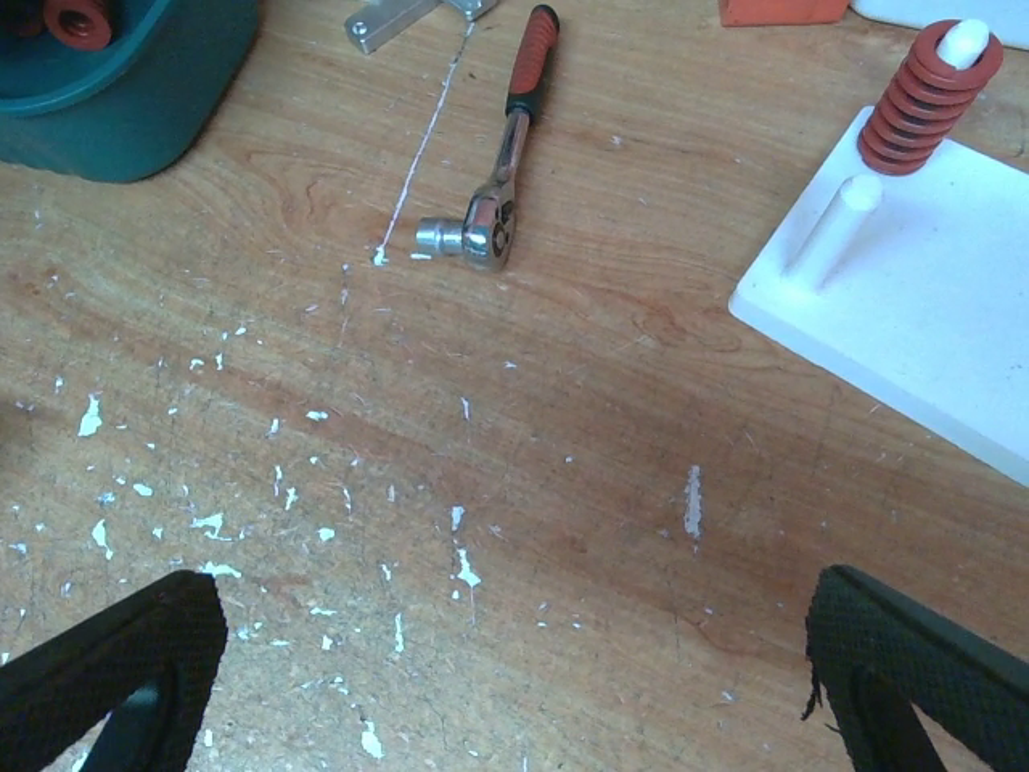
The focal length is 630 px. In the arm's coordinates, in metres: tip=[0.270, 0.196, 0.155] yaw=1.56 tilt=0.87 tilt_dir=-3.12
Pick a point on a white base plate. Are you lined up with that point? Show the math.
White base plate: pixel (920, 317)
Where the gripper would land, going straight down: (537, 625)
Gap right in the image ~ 0.152 m
Gap up in the image ~ 0.112 m
Image right, in the arm's axes = (cos(yaw), sin(yaw)) = (cos(1.56), sin(1.56)) = (0.011, 1.000)
Image up, in the arm's axes = (-sin(yaw), cos(yaw)) = (-1.000, 0.011)
Move = gap right * image right + gap up * image up = 0.152 * (0.011, 1.000) + 0.112 * (-1.000, 0.011) = (-0.110, 0.153) m
Goal = tip + move = (0.270, 0.196) + (-0.110, 0.153) = (0.160, 0.349) m
Distance to move = sqrt((-0.110)**2 + 0.153**2) = 0.188 m
Lined up (within 0.02 m)? 0.188 >= 0.02, so no
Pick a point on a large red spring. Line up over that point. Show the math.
Large red spring: pixel (930, 95)
Where the gripper would land, going straight down: (537, 625)
Gap right in the image ~ 0.148 m
Gap up in the image ~ 0.180 m
Image right, in the arm's axes = (cos(yaw), sin(yaw)) = (cos(1.56), sin(1.56)) = (0.011, 1.000)
Image up, in the arm's axes = (-sin(yaw), cos(yaw)) = (-1.000, 0.011)
Move = gap right * image right + gap up * image up = 0.148 * (0.011, 1.000) + 0.180 * (-1.000, 0.011) = (-0.178, 0.150) m
Goal = tip + move = (0.270, 0.196) + (-0.178, 0.150) = (0.092, 0.346) m
Distance to move = sqrt((-0.178)**2 + 0.150**2) = 0.233 m
Lined up to begin with (within 0.02 m)? 0.233 >= 0.02, so no
